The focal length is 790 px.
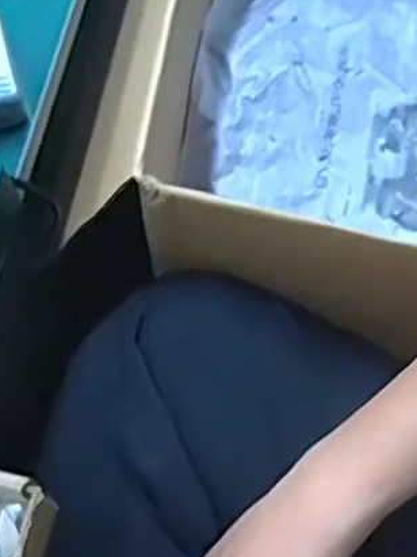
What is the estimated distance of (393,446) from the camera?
0.368 m

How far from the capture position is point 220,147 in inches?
25.06

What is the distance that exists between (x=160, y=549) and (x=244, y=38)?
43.2 centimetres

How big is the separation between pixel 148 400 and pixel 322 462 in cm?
12.4

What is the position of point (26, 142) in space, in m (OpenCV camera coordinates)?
(-0.111, -0.083, 0.500)

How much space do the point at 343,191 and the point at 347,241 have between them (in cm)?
19.1

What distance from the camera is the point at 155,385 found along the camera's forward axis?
45.9 cm

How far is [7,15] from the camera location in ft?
1.740

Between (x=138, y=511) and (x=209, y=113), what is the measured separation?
0.330 meters

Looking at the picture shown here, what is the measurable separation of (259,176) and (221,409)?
0.809 ft

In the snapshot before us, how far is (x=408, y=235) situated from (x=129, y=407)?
0.909 ft

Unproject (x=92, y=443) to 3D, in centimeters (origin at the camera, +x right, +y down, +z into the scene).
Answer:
(-6.5, 9.4, 45.9)

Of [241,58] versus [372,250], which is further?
[241,58]

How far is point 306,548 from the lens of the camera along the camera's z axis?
36.5 centimetres

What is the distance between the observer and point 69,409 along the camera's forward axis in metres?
0.469

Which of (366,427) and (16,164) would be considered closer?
(366,427)

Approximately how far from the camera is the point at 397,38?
0.677 m

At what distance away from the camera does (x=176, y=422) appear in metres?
0.455

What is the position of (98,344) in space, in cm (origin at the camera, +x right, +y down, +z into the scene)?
(-6.4, 3.9, 47.6)

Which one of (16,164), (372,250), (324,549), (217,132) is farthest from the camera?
(217,132)

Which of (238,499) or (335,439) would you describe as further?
(238,499)

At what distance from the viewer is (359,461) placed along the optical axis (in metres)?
0.369

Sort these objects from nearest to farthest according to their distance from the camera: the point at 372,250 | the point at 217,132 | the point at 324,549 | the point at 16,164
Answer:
the point at 324,549 → the point at 372,250 → the point at 16,164 → the point at 217,132
